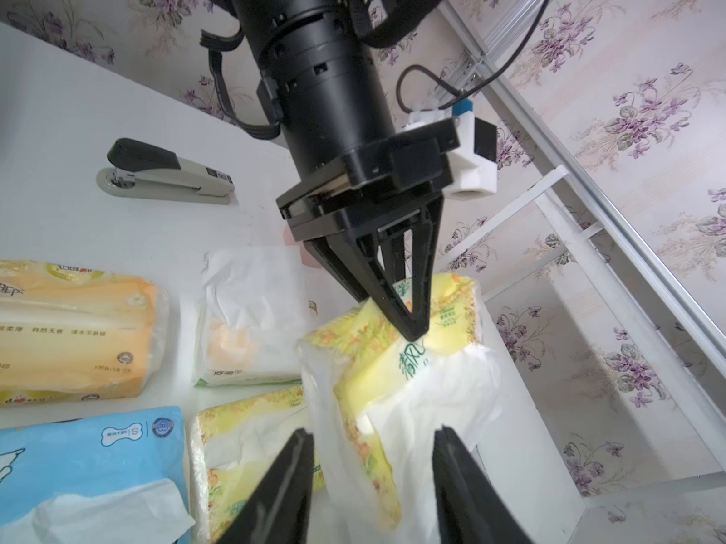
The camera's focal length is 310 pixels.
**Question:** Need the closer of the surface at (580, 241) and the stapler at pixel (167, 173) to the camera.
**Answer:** The surface at (580, 241) is nearer the lens.

